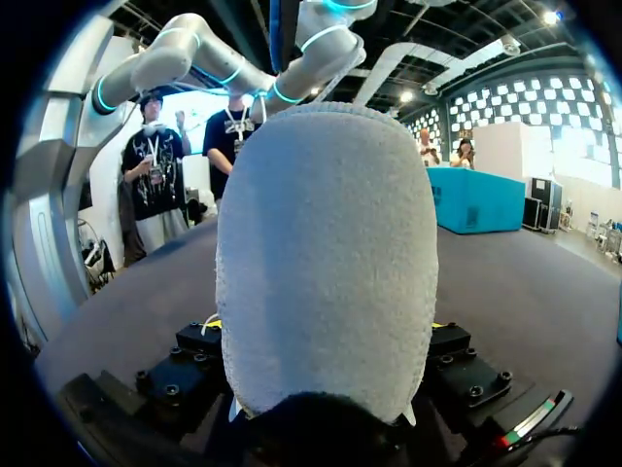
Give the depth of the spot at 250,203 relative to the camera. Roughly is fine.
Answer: 55 mm.
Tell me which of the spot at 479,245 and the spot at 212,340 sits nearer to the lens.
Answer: The spot at 212,340.
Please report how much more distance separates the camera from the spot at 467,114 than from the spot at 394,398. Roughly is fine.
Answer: 3923 mm.
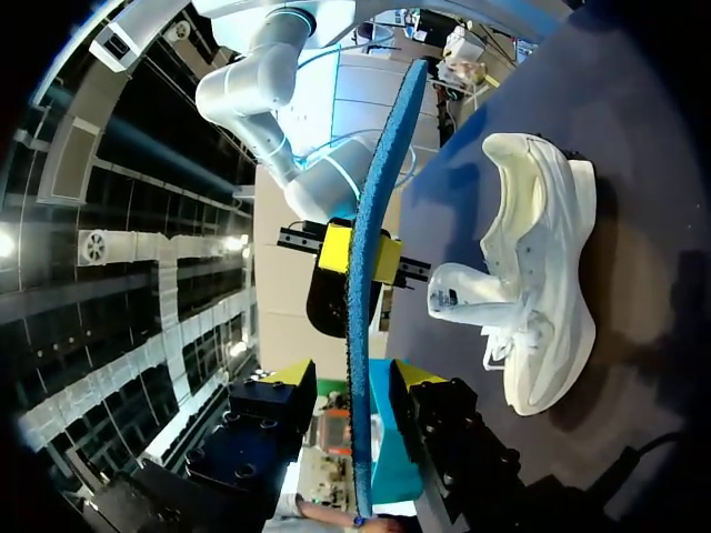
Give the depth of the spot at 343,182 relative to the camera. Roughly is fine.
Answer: 335 mm.
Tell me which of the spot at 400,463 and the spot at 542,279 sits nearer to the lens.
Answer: The spot at 542,279.
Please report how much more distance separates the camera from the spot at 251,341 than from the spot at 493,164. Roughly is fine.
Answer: 6856 mm.
